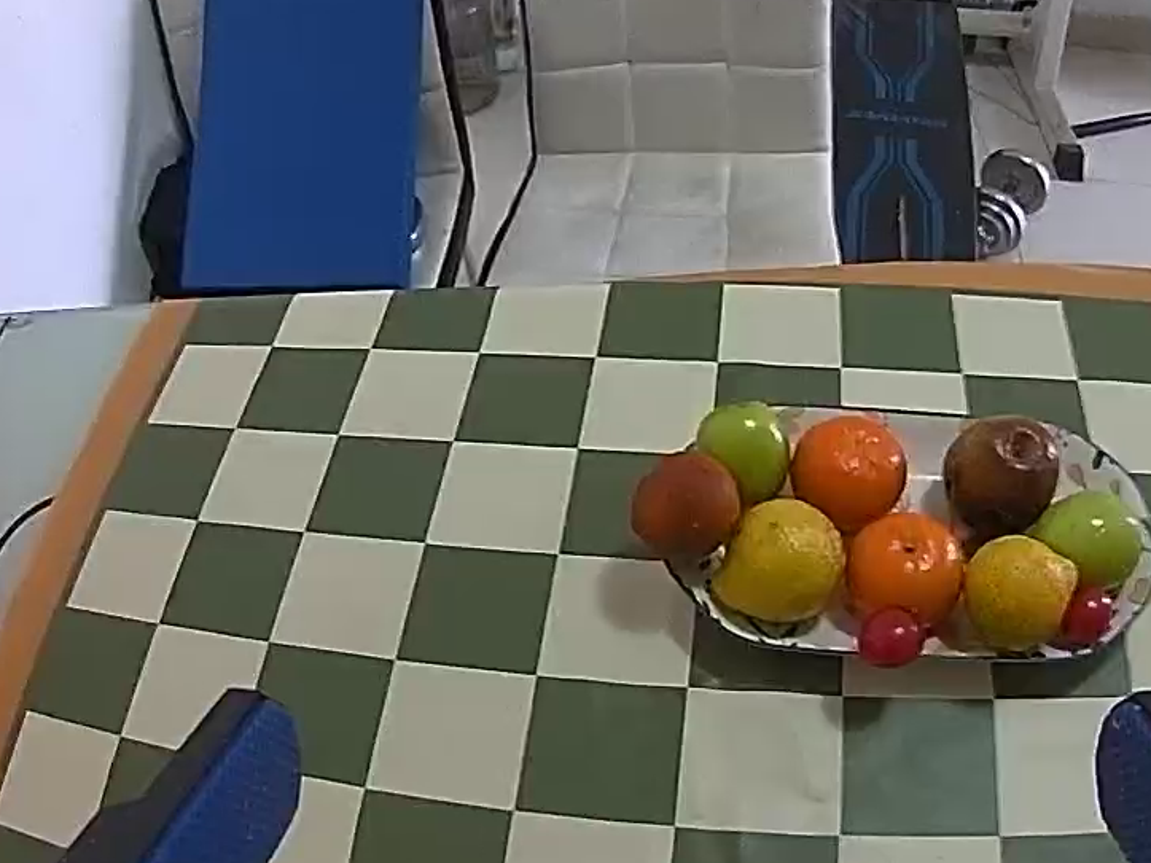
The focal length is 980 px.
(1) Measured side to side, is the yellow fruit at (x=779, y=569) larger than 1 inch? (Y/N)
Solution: Y
